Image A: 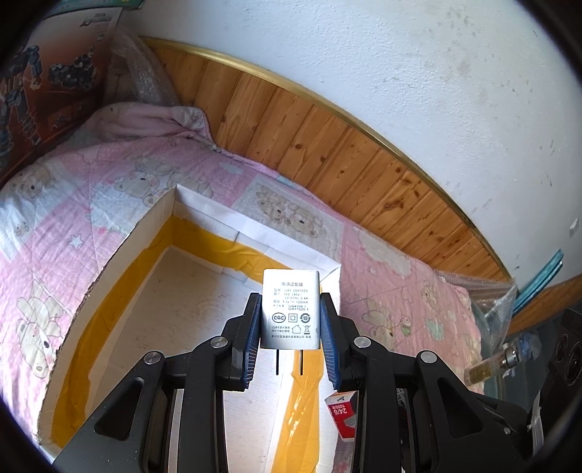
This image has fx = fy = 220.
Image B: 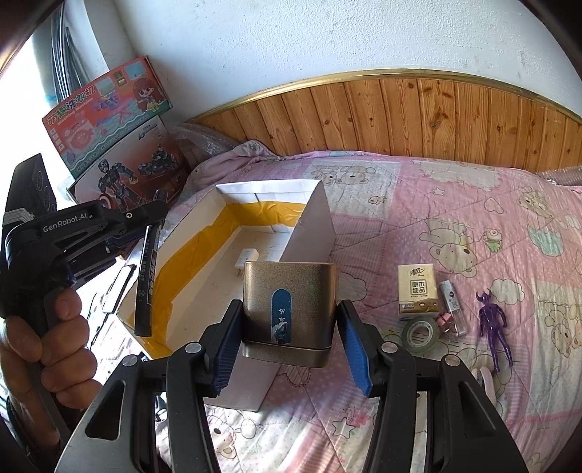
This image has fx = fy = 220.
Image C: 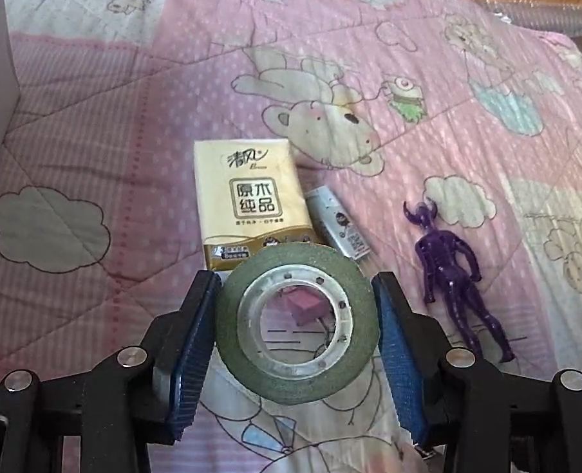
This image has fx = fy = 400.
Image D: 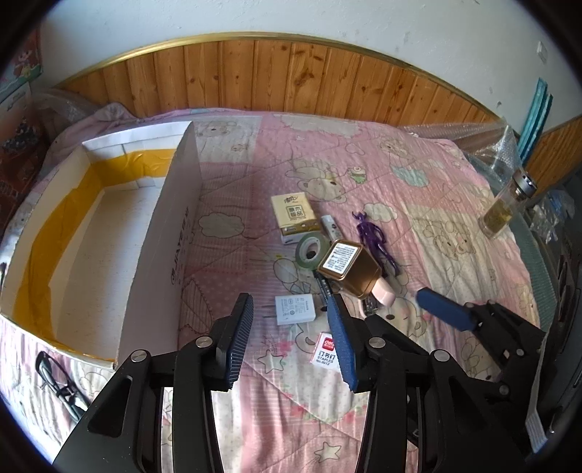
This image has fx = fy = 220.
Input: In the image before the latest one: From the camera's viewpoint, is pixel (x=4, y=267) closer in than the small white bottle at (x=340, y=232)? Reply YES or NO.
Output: YES
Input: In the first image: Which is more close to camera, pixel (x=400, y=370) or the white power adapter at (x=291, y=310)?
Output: It's pixel (x=400, y=370).
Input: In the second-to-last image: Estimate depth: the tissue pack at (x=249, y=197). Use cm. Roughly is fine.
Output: I'd estimate 19 centimeters.
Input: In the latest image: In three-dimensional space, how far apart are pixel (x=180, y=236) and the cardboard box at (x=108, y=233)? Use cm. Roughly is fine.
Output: ~17 centimeters
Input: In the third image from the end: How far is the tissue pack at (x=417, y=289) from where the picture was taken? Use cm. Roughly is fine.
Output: Roughly 25 centimeters from the viewpoint.
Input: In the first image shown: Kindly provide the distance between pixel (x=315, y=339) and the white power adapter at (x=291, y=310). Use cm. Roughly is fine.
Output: My estimate is 2 centimeters.
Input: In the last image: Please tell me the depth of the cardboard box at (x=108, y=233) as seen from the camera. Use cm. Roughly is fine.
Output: The camera is 28 centimeters from the cardboard box at (x=108, y=233).
